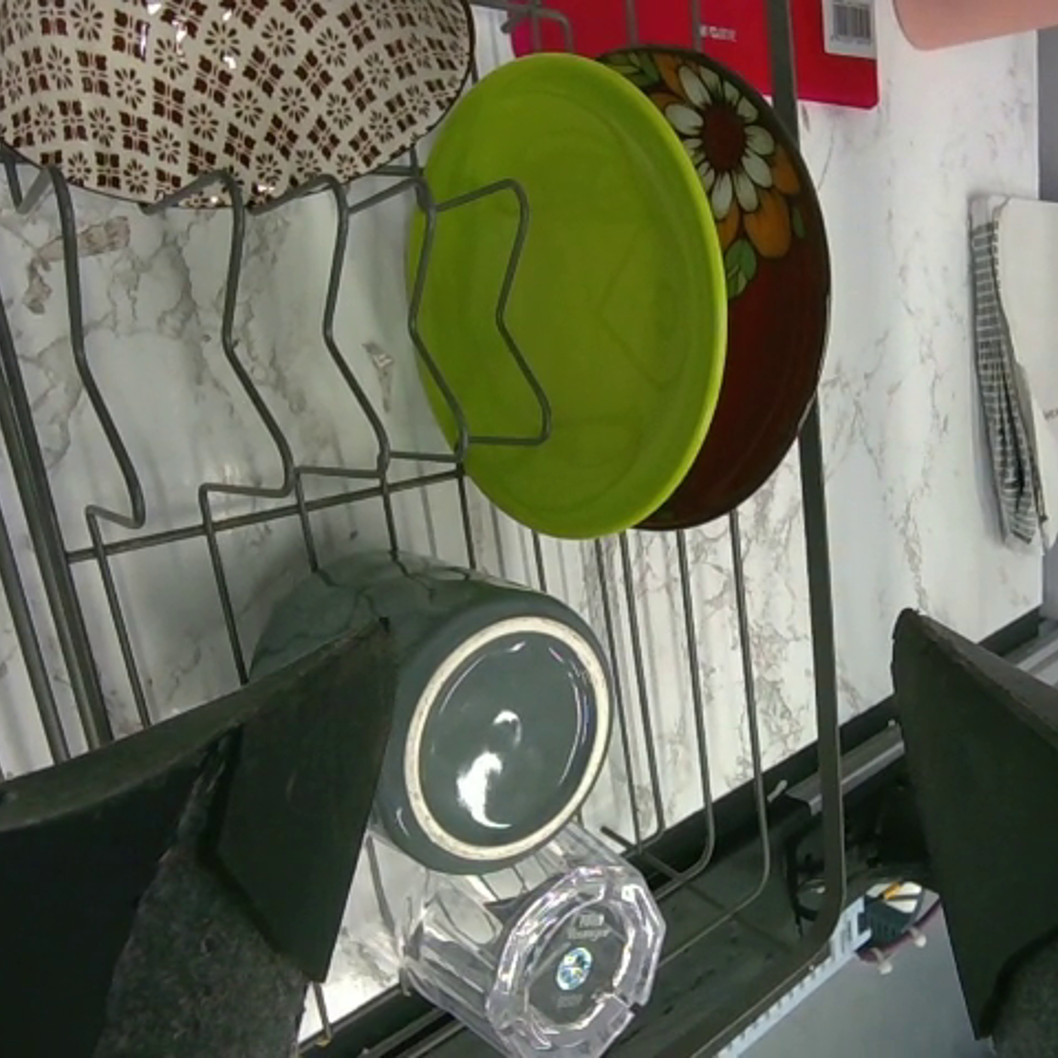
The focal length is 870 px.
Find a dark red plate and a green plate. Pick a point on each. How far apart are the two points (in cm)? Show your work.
Dark red plate: pixel (759, 186), depth ≈ 26.1 cm
Green plate: pixel (618, 307), depth ≈ 25.9 cm
Difference across the image ≈ 5.7 cm
Depth difference = 26.1 - 25.9 = 0.2 cm
Straight-line distance = sqrt(difference across the image^2 + depth difference^2) = sqrt(5.7^2 + 0.2^2) = 5.7 cm
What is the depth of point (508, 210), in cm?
28.1
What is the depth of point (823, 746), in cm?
35.1
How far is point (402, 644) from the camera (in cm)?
22.8
